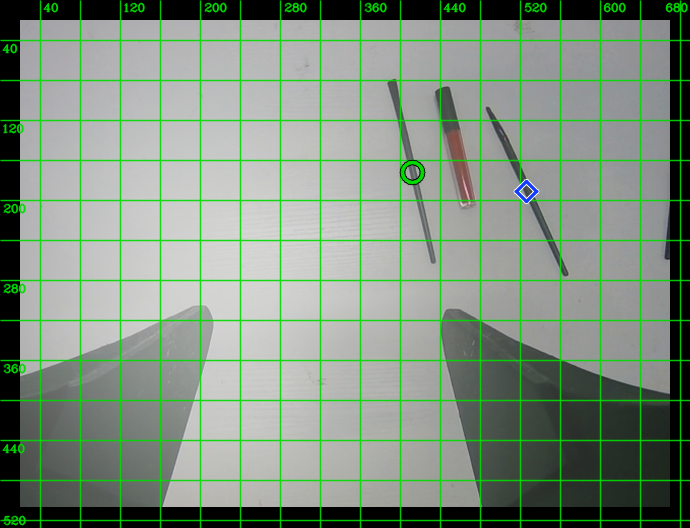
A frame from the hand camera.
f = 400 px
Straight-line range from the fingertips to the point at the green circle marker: 22.4 centimetres.
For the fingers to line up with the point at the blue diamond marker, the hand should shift 16.3 centimetres right.
